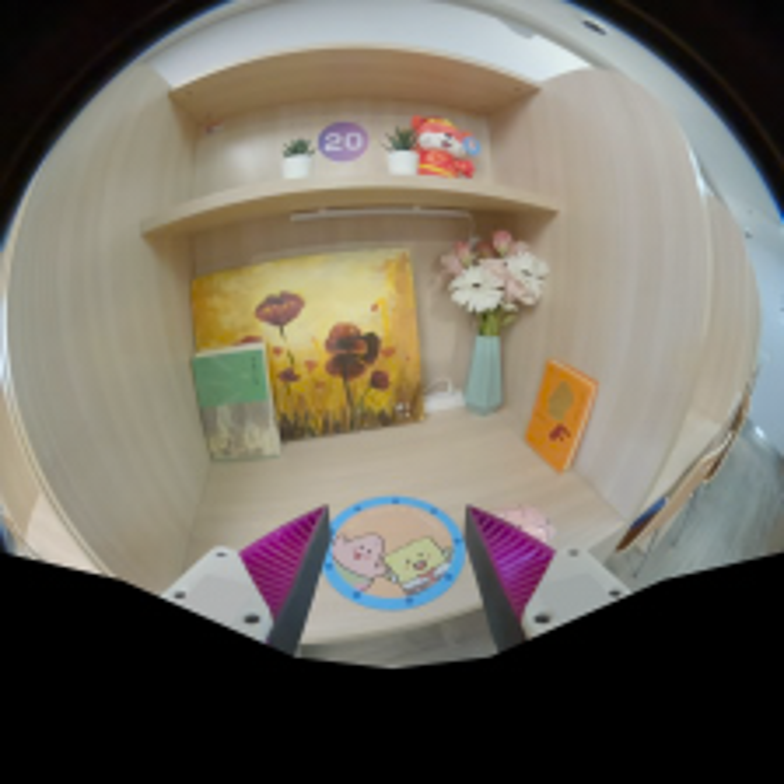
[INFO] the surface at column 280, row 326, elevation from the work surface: 25.9 centimetres
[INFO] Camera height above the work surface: 39.6 centimetres
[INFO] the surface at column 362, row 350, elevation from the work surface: 18.6 centimetres
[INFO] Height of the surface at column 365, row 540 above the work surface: 0.0 centimetres
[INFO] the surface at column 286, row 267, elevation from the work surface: 37.9 centimetres
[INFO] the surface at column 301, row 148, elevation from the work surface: 60.4 centimetres
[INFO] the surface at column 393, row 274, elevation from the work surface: 34.2 centimetres
